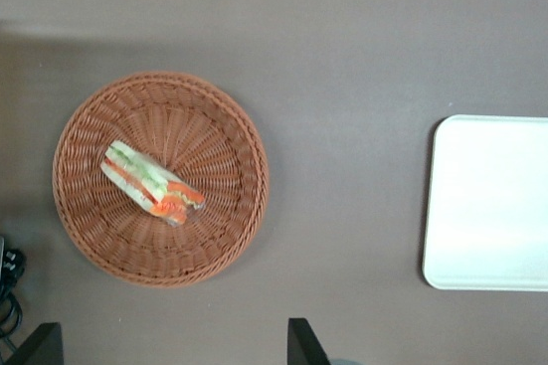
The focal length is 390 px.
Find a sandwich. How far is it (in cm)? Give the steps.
Location: (151, 184)
Opposite edges: (136, 203), (162, 167)
Size in pixels = √((162 − 136)² + (203 − 167)²) = 44 px
Actual size ≈ 5.4 cm
Depth = focal length × actual size ÷ size in pixels = 390 × 5.4 ÷ 44 = 47.9 cm
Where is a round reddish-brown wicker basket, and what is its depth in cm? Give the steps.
Location: (230, 230)
Opposite edges: (52, 180), (268, 180)
Size in pixels = 268 − 52 = 216 px
Actual size ≈ 29.2 cm
Depth = focal length × actual size ÷ size in pixels = 390 × 29.2 ÷ 216 = 52.7 cm
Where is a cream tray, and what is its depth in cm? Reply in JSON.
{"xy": [488, 205], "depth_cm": 58.3}
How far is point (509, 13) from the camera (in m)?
0.56
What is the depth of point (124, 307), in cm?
59.6
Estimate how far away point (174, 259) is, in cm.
56.6
